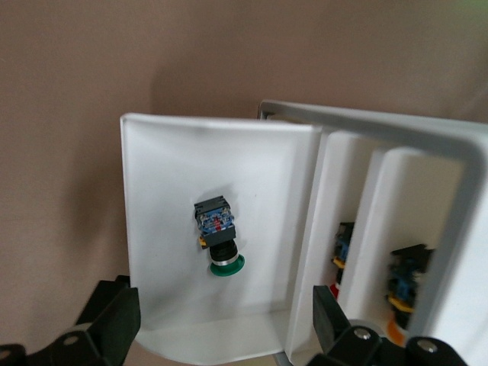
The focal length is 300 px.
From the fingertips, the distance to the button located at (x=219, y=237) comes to 14.5 cm.
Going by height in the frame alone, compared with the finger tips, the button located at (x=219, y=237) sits higher.
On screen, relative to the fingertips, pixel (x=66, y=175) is higher.
